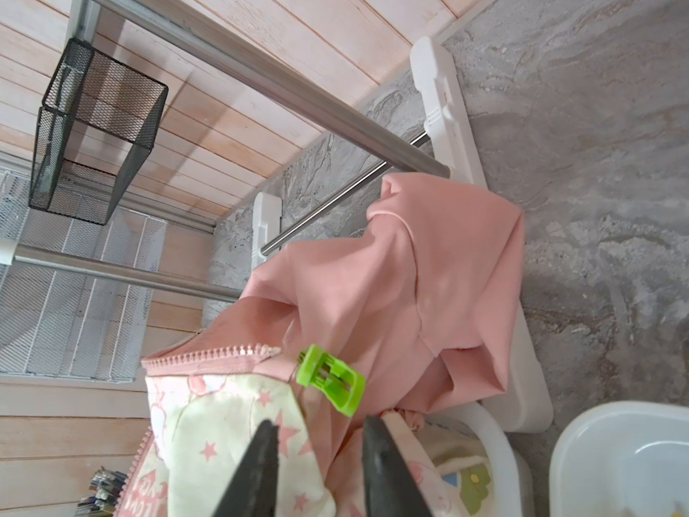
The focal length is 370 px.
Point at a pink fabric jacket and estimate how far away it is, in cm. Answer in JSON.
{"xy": [403, 298], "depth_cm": 18.0}
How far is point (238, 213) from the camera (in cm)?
88.3
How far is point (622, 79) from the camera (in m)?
0.294
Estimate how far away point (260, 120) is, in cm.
66.8
